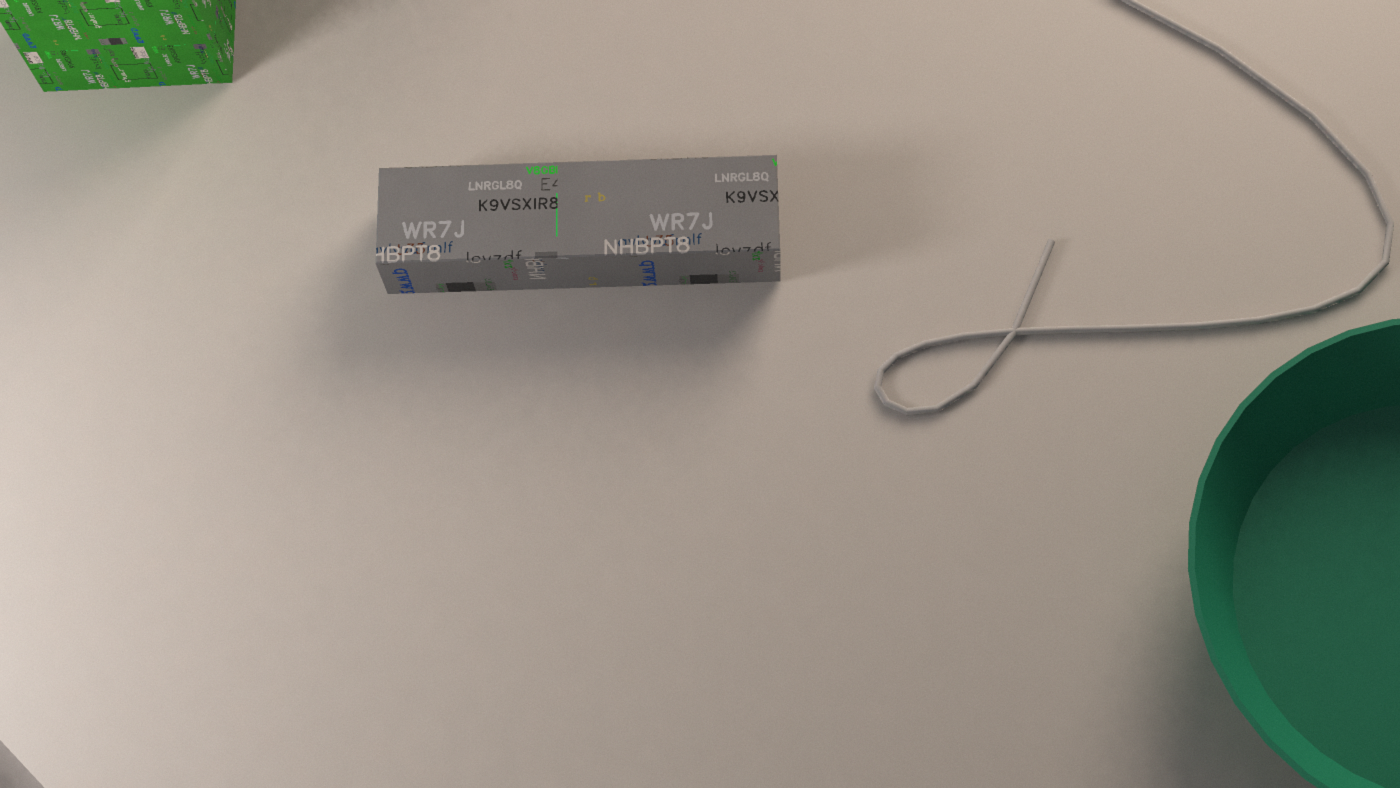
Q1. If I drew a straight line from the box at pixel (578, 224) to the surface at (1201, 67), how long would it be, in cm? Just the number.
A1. 32.3

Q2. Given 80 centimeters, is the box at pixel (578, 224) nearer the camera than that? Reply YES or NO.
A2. NO.

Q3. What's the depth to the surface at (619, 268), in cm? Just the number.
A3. 107.2

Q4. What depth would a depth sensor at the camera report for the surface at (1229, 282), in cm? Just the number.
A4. 108.3

